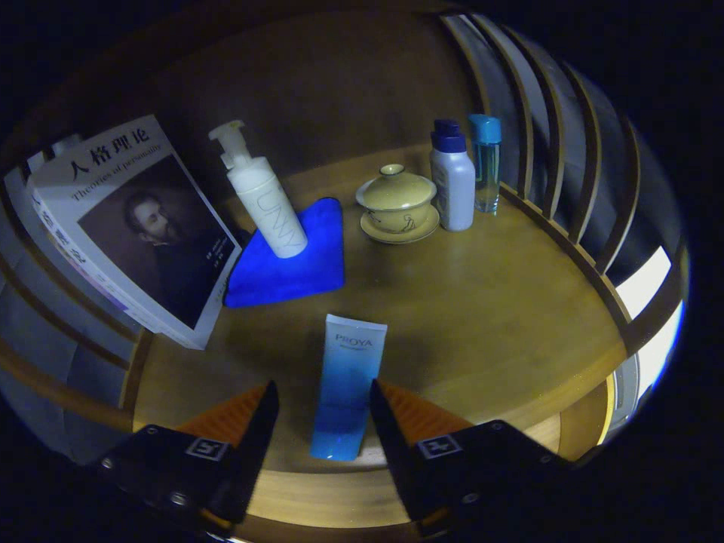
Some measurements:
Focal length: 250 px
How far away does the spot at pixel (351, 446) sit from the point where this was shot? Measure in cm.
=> ~12 centimetres
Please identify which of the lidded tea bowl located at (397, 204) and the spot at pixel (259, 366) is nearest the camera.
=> the spot at pixel (259, 366)
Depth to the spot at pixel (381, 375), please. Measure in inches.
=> ~6 inches
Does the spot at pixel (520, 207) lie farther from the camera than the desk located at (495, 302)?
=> yes
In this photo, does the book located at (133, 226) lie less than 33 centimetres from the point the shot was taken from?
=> yes
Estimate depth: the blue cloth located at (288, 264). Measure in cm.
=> ~25 centimetres
